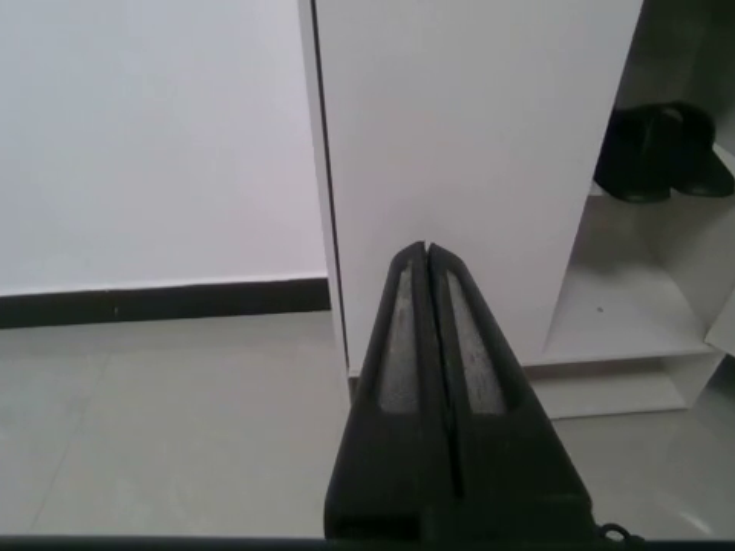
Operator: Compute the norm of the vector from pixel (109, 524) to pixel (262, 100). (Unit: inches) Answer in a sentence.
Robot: Taking depth into account, pixel (109, 524) and pixel (262, 100) are 20.0 inches apart.
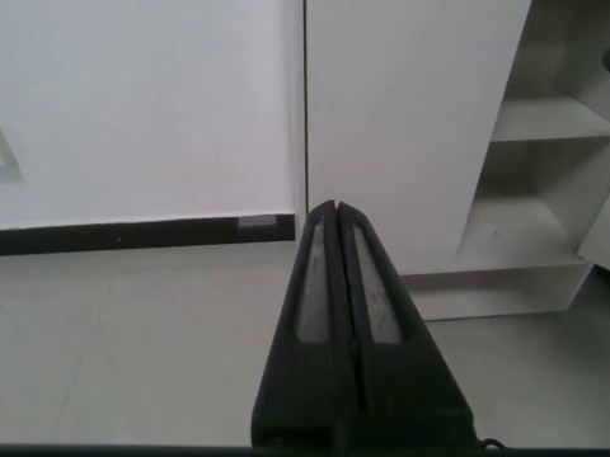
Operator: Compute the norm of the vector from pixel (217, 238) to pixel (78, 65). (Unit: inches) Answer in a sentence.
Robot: Taking depth into account, pixel (217, 238) and pixel (78, 65) are 14.3 inches apart.
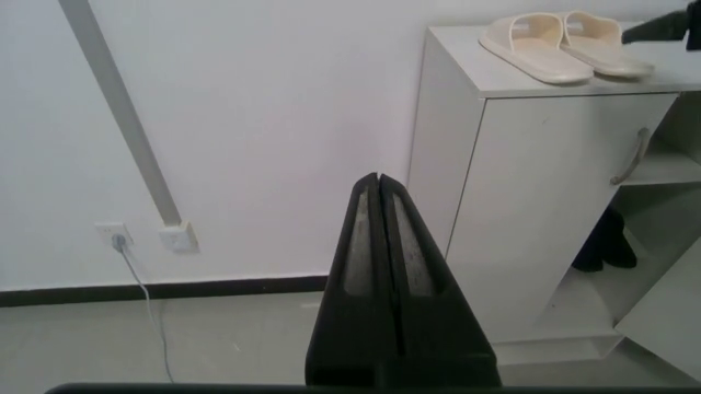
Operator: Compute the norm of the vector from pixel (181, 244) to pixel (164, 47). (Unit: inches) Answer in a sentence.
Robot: Taking depth into account, pixel (181, 244) and pixel (164, 47) are 16.1 inches apart.
